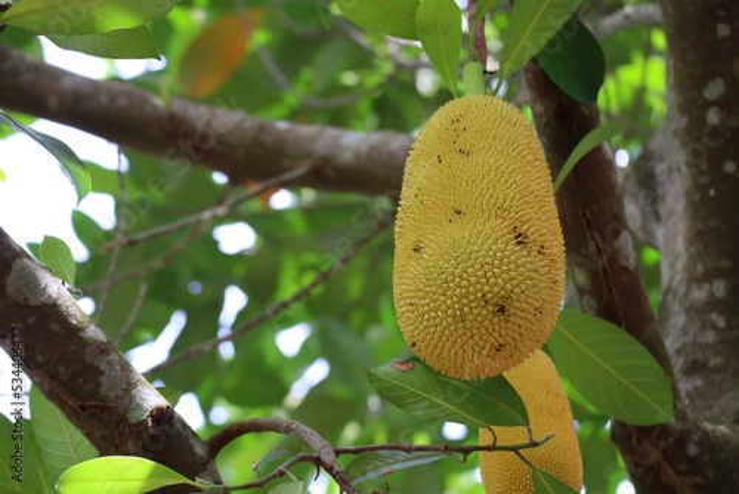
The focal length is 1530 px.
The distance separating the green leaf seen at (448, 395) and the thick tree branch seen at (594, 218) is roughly 0.4 m.
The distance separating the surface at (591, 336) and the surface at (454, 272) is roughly 0.4 m.
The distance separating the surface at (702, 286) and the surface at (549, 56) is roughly 0.5 m.
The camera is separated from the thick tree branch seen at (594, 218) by 1.8 m.
